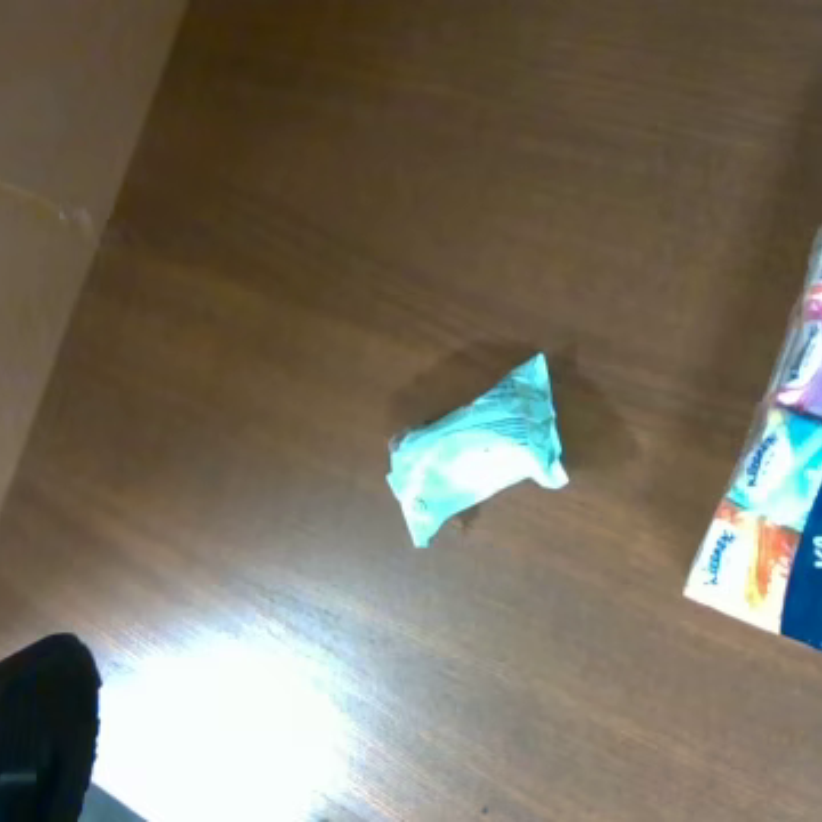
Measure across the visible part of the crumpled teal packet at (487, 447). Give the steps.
Real span ≈ 10.9 cm
Edge pixels: (392, 489), (555, 417)
Span in the image = √((555 − 392)² + (489 − 417)²) = 178 px
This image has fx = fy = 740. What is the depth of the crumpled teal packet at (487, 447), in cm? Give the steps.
Distance = focal length × real span / span in the image = 740 × 10.9 / 178 = 45.3 cm
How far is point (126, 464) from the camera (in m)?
0.565
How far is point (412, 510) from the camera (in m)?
0.446
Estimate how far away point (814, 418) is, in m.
0.353
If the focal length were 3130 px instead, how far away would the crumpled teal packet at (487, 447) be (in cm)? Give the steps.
Distance = focal length × real span / span in the image = 3130 × 10.9 / 178 = 191.7 cm
